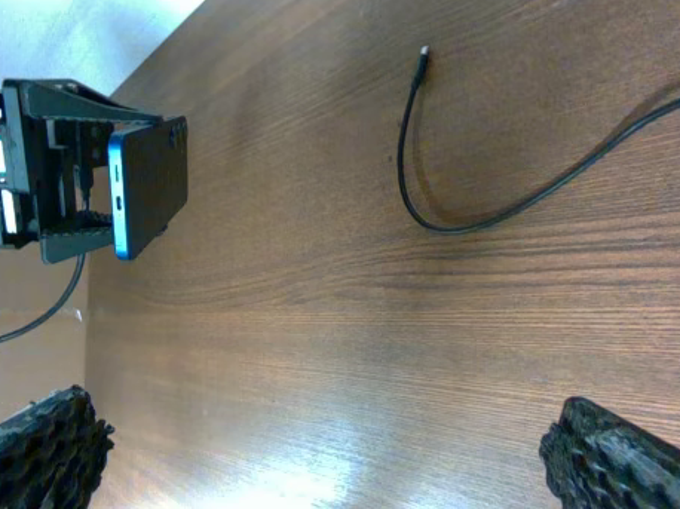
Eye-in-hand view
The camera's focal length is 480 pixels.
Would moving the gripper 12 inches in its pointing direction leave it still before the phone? Nope.
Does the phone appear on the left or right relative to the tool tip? Left.
